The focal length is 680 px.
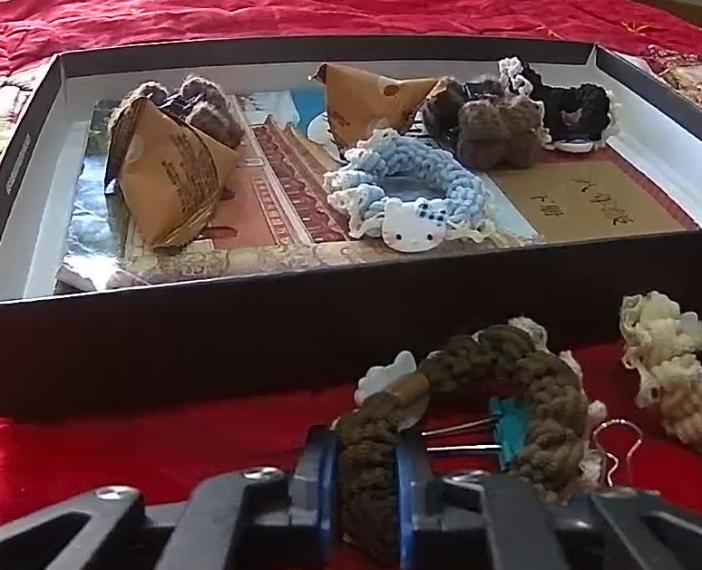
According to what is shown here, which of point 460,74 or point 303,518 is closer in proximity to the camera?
point 303,518

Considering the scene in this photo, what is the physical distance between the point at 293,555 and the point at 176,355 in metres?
0.09

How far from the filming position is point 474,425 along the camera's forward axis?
17.1cm

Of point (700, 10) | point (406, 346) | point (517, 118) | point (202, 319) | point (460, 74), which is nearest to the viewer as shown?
point (202, 319)

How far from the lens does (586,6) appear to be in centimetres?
62.5

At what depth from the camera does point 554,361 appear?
0.16 m

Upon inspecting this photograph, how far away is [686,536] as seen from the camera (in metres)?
0.08

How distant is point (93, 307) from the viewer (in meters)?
0.16

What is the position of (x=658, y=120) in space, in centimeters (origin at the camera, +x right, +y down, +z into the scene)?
(17.0, -9.1, 33.9)

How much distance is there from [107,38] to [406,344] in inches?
15.29

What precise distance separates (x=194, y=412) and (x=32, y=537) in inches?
4.05

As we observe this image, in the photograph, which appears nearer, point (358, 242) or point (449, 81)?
point (358, 242)

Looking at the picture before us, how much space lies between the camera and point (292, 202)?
26.8 centimetres

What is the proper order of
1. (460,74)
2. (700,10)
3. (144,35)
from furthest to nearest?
(700,10)
(144,35)
(460,74)

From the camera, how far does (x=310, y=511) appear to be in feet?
0.32

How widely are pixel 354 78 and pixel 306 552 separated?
0.23 metres

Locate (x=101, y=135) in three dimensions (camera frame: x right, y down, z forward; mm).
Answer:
(-122, -72, 307)

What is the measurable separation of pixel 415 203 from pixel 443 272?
61 millimetres

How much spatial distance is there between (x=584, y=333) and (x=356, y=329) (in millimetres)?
78

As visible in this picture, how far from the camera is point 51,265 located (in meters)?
0.22

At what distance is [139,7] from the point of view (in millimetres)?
507

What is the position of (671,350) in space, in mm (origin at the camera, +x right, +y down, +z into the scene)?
(93, 19, 180)

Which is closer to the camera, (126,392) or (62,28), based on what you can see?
(126,392)
